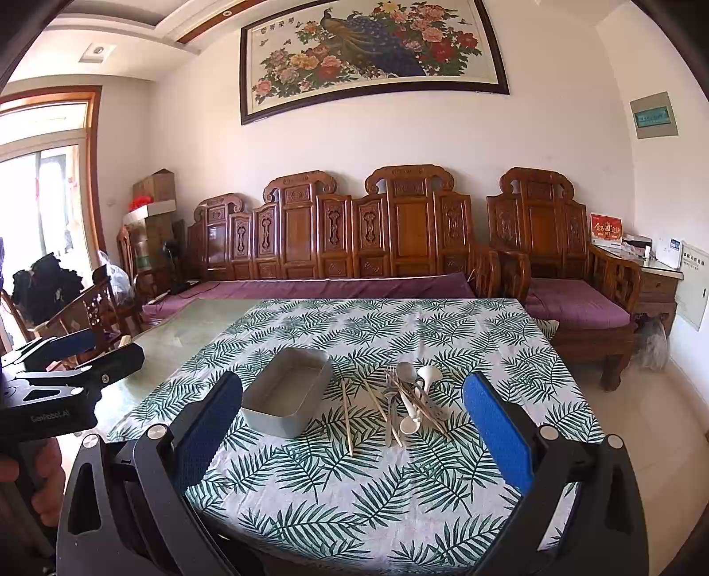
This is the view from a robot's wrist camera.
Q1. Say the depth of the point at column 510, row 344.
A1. From the viewpoint of this photo, the point at column 510, row 344 is 60.4 centimeters away.

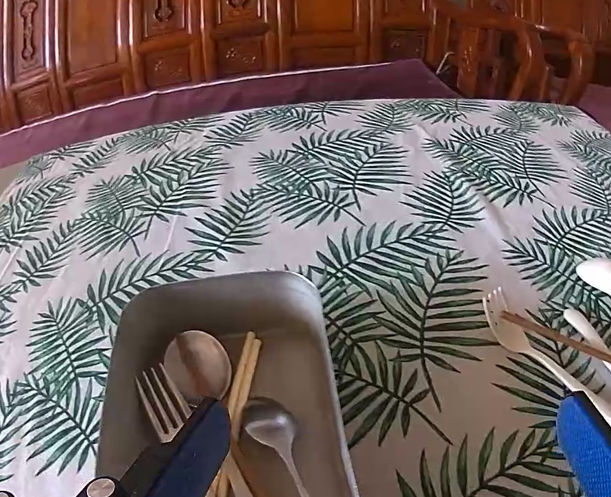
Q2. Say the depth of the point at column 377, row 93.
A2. From the viewpoint of this photo, the point at column 377, row 93 is 95.8 centimeters away.

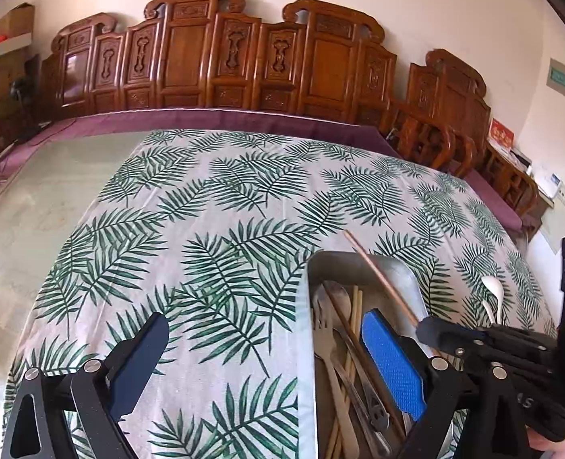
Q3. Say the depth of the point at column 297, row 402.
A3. From the viewpoint of this photo, the point at column 297, row 402 is 17.4 centimeters away.

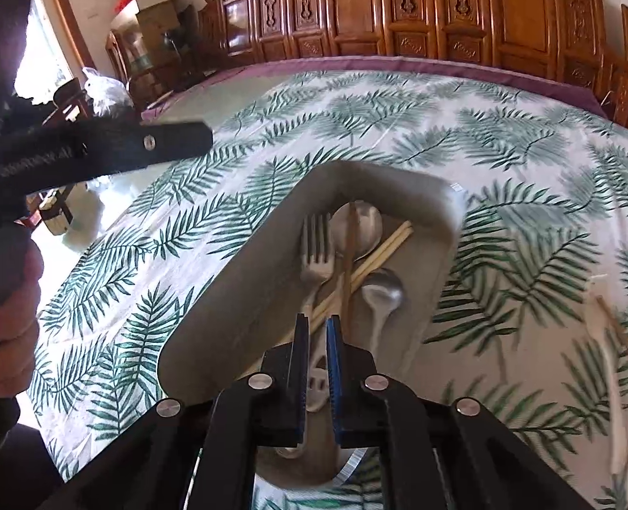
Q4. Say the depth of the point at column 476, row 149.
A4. From the viewpoint of this photo, the point at column 476, row 149 is 29.3 centimeters away.

